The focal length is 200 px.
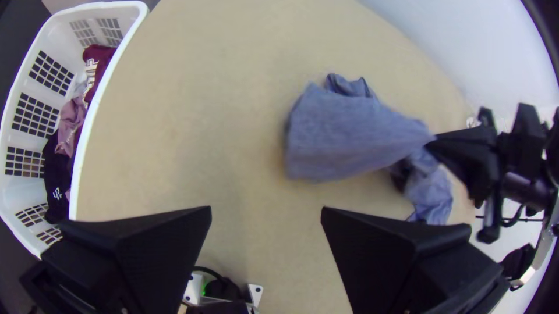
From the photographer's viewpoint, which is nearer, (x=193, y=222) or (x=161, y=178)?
(x=193, y=222)

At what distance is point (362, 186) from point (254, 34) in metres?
0.315

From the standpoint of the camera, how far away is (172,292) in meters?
0.065

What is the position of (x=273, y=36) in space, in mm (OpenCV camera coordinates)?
(13, -211, 295)

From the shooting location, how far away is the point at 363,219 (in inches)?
2.80

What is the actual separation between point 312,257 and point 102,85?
1.430ft

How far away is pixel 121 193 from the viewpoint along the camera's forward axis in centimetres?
22.6

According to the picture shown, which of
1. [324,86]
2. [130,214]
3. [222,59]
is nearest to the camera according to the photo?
[130,214]

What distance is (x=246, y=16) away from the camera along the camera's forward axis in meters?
0.287

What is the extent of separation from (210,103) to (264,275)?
10.28 inches

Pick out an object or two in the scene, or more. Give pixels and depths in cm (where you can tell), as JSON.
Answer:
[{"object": "shirt", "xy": [350, 133], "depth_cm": 18.3}, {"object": "white laundry basket", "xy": [82, 138]}]

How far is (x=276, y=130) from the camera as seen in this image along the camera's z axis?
0.926ft

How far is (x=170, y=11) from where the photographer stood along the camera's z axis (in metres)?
0.258

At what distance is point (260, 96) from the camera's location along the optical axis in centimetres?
28.1

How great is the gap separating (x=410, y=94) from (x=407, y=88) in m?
0.016

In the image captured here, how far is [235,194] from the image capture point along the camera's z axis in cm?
26.3

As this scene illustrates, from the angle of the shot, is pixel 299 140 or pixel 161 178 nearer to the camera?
pixel 299 140

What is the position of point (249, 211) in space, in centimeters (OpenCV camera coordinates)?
(-2.2, 6.9, 26.5)
